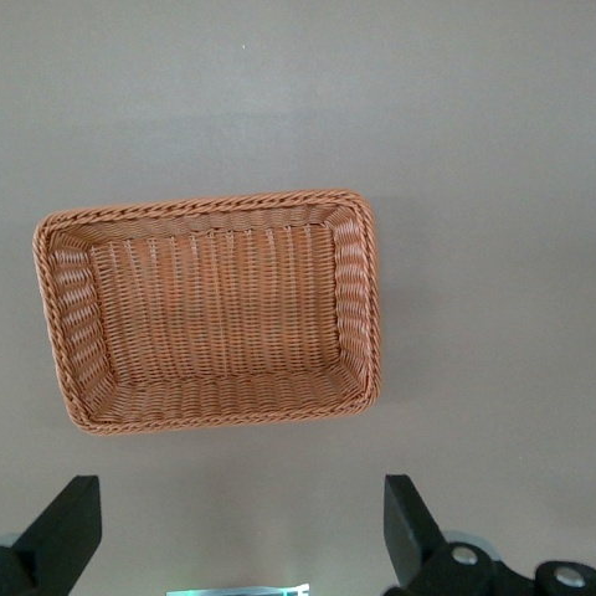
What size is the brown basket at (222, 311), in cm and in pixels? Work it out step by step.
True size ≈ 34.3 cm
Opposite edges: (48, 324), (376, 299)
Size in the image = √((376 - 48)² + (324 - 299)²) = 329 px
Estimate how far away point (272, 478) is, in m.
0.610
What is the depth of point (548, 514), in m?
0.633
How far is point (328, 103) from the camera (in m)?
0.513
